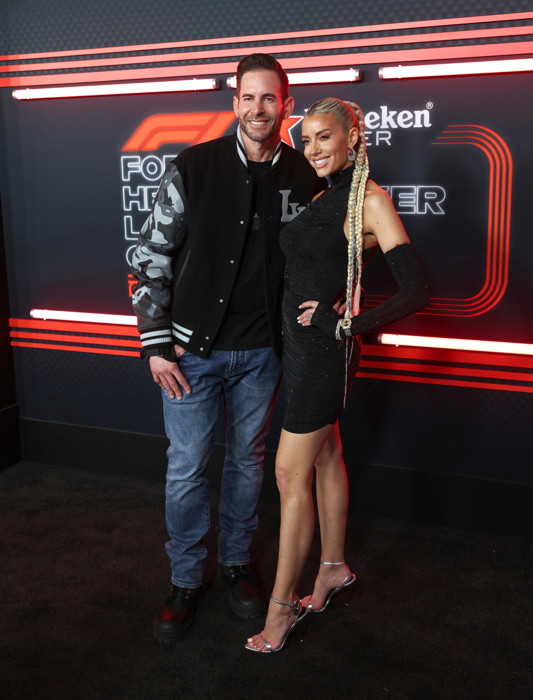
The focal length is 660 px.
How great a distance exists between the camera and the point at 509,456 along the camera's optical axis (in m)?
2.78

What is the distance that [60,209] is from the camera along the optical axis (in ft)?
10.9

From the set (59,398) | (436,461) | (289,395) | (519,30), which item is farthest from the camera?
(59,398)

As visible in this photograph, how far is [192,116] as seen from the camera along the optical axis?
9.80 ft

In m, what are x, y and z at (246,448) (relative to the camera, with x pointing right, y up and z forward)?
(-0.07, -0.33, 2.26)

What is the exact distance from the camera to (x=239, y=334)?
2104 mm

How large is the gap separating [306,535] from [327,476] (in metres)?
0.22

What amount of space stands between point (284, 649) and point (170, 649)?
0.36 meters

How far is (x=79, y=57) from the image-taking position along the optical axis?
10.2 ft

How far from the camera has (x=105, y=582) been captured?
2445mm

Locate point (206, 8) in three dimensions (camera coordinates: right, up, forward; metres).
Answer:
(-0.26, 1.47, 2.87)

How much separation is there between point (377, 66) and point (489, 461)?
66.5 inches

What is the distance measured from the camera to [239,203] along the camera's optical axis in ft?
6.74

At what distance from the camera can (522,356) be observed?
8.80 feet

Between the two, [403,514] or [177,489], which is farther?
[403,514]

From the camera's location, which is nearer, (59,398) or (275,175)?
(275,175)

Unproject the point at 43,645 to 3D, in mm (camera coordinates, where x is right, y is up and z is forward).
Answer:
(-708, -938, 2109)

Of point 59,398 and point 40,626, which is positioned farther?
point 59,398

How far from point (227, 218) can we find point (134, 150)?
128 cm

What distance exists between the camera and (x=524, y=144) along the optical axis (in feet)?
8.30

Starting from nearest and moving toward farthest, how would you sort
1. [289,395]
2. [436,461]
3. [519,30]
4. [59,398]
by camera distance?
[289,395], [519,30], [436,461], [59,398]

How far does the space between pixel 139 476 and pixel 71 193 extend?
4.77 ft

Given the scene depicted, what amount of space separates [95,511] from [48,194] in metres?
1.58
